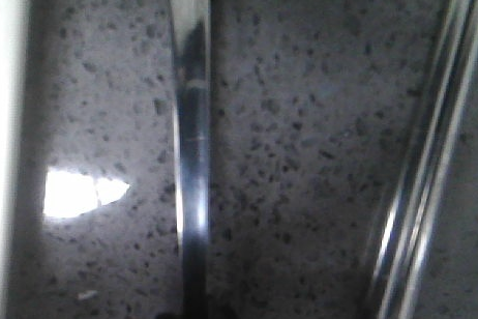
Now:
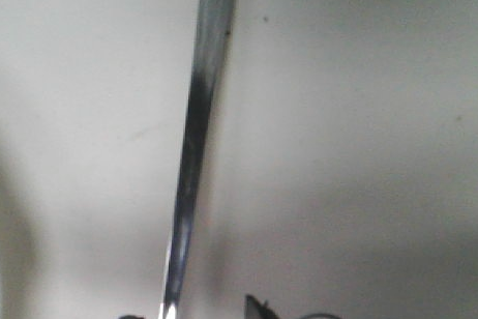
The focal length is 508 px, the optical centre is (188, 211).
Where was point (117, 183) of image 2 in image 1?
out of view
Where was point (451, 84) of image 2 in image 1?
out of view
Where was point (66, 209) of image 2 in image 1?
out of view
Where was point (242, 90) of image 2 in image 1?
out of view
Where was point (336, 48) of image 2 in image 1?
out of view
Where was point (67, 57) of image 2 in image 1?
out of view
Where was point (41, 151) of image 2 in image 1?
out of view
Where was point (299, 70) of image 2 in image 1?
out of view
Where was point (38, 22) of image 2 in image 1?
out of view
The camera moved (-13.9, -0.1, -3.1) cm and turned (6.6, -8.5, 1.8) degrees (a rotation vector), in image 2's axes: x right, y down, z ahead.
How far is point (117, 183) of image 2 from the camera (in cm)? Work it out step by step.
Match in image 1: out of view, so can't triangulate
Depth by eye ≈ 16.7 cm
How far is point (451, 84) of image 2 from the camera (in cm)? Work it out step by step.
Match in image 1: out of view, so can't triangulate
Depth by eye ≈ 15.0 cm
